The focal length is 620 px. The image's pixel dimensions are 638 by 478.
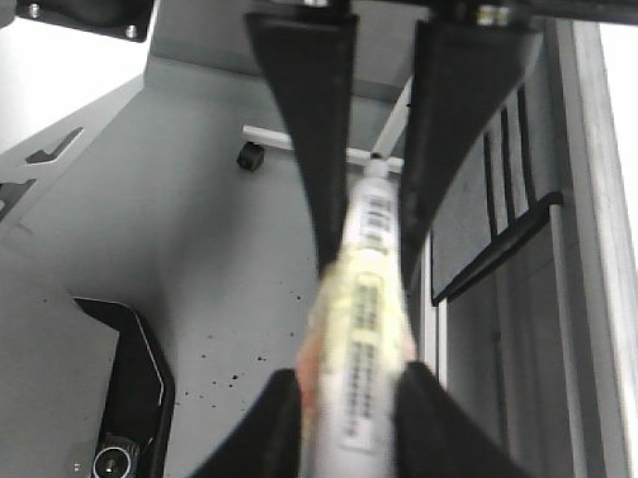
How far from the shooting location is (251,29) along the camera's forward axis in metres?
0.131

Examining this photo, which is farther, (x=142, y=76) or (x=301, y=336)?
(x=301, y=336)

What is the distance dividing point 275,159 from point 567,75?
86.2 centimetres

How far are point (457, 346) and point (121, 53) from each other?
89.5 cm

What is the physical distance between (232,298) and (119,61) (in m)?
0.719

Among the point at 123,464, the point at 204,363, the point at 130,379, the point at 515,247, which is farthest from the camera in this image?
the point at 204,363

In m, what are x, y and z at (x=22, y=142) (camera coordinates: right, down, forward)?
(-0.218, -0.071, 0.476)

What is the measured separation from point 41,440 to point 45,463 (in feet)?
0.103

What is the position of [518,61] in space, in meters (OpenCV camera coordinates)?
(0.042, -0.038, 0.131)

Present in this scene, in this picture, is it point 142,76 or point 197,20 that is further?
point 197,20

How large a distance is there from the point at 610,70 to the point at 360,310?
1.339 ft

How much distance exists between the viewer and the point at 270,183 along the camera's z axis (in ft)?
4.175

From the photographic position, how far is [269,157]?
1.299m

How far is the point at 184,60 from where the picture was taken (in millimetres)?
1357

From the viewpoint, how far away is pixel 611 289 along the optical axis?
37.6cm

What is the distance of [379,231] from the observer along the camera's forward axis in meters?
0.141

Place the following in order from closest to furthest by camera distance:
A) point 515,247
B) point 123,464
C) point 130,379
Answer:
point 515,247 → point 123,464 → point 130,379

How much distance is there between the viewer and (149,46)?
1.594 feet

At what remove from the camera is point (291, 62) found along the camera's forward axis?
13.5 centimetres

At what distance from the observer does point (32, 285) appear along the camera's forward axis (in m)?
0.657

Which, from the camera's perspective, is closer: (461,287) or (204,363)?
(461,287)

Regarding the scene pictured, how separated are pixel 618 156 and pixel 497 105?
321 mm

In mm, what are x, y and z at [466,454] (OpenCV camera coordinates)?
(19, 28, 81)
